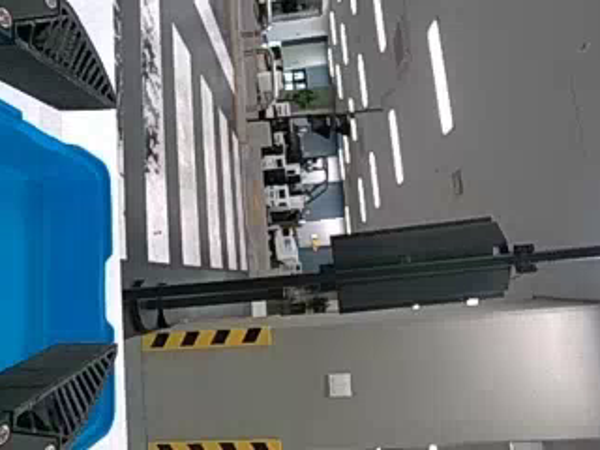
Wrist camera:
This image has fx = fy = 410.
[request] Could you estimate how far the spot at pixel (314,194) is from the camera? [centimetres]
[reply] I'd say 823.6cm.
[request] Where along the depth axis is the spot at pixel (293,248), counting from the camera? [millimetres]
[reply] 8219mm or so.
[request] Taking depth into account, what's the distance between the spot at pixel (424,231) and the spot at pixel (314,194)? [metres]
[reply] Roughly 6.464m.
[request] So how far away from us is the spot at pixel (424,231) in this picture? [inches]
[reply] I'd say 71.3in.
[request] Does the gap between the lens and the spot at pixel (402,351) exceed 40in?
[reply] yep
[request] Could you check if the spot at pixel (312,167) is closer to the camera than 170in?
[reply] nope
